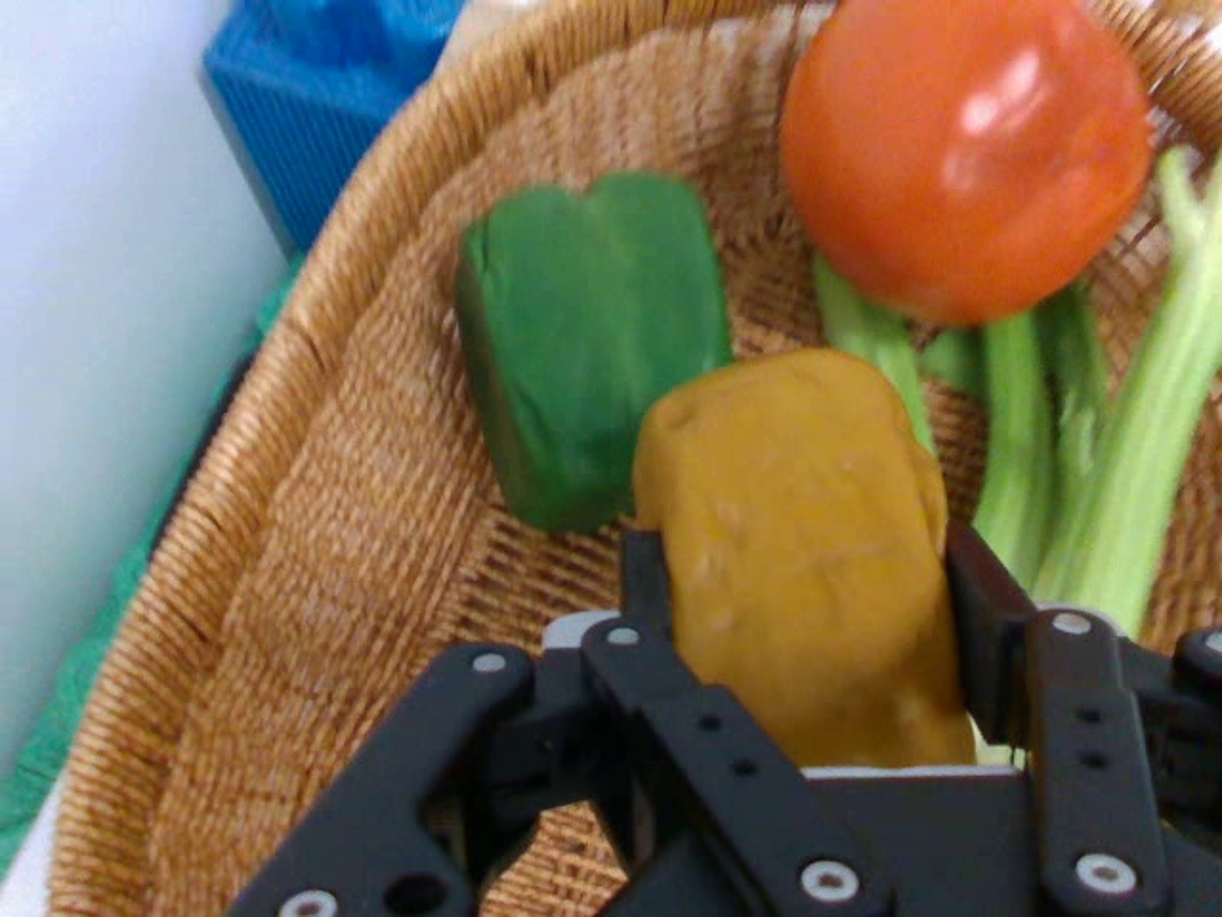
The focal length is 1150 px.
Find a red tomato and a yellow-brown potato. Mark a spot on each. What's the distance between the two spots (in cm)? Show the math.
Red tomato: at (965, 138), depth ≈ 26.4 cm
Yellow-brown potato: at (791, 491), depth ≈ 18.0 cm
Gap in the image plane ≈ 9.4 cm
Depth gap = 26.4 − 18.0 = 8.4 cm
Distance = √(gap in the image plane² + depth gap²) = √(9.4² + 8.4²) = 12.6 cm
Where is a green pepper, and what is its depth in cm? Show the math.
Location: (592, 300)
Opposite edges: (571, 194), (624, 510)
Apparent span = √((624 − 571)² + (510 − 194)²) = 320 px
Real span ≈ 7.9 cm
Distance from the camera = focal length × real span / apparent span = 1150 × 7.9 / 320 = 28.4 cm
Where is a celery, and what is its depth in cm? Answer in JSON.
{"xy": [1114, 526], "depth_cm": 26.7}
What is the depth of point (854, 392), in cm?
19.2
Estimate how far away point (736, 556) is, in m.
0.174
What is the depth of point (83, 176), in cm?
48.2
